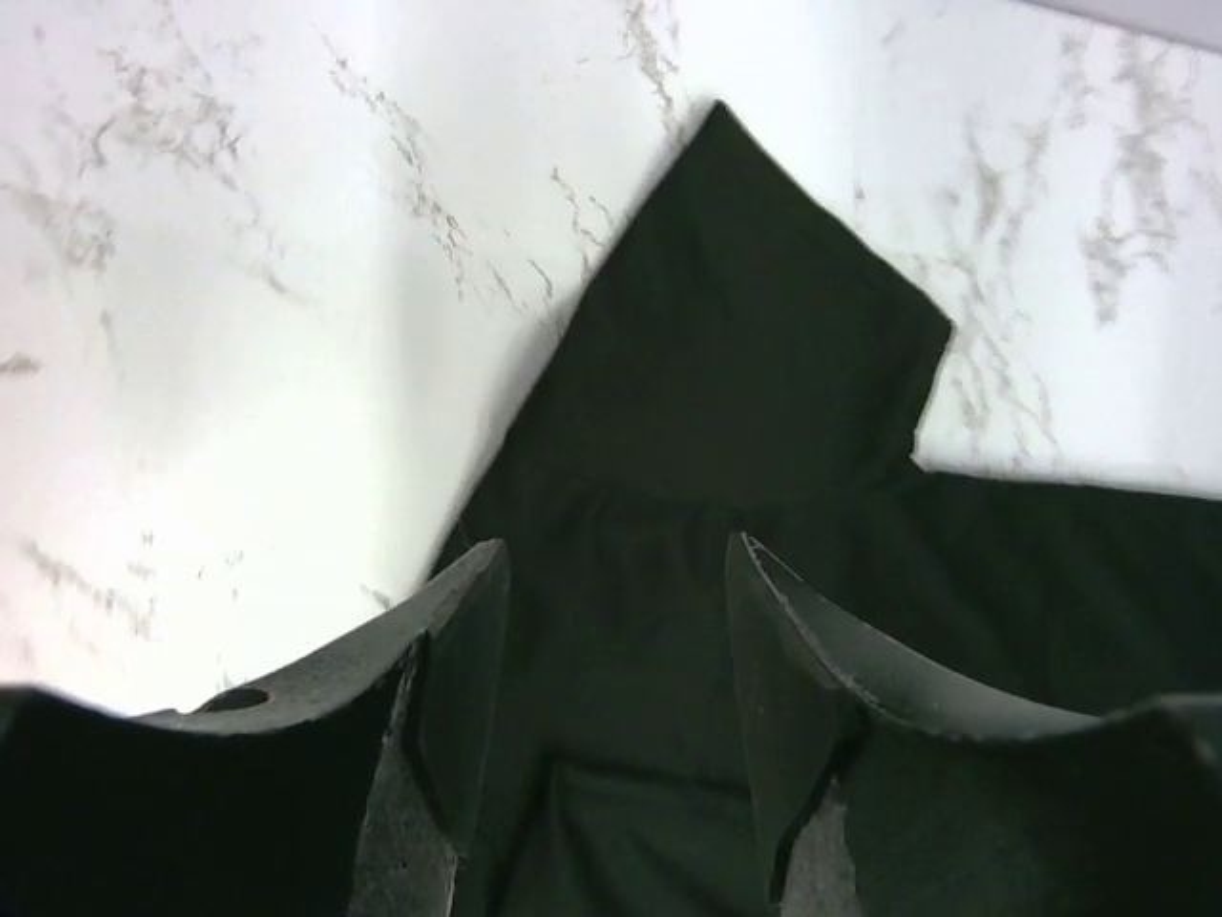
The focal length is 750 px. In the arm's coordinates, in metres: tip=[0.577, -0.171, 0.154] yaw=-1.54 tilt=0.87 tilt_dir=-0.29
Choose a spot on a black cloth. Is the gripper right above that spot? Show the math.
Black cloth: pixel (736, 383)
Spot straight below the gripper: (494, 491)
Offset right in the picture ≈ 0.095 m
Offset up in the picture ≈ 0.039 m
Picture right, in the arm's axes = (cos(yaw), sin(yaw)) = (cos(-1.54), sin(-1.54)) = (0.031, -1.000)
Picture up, in the arm's axes = (-sin(yaw), cos(yaw)) = (1.000, 0.031)
Move = offset right · picture right + offset up · picture up = 0.095 · (0.031, -1.000) + 0.039 · (1.000, 0.031) = (0.042, -0.094) m
Target = tip + move = (0.577, -0.171) + (0.042, -0.094) = (0.619, -0.265) m
Distance to move = √(0.042² + (-0.094)²) = 0.103 m
Lined up (within 0.02 m)? 0.103 ≥ 0.02, so no
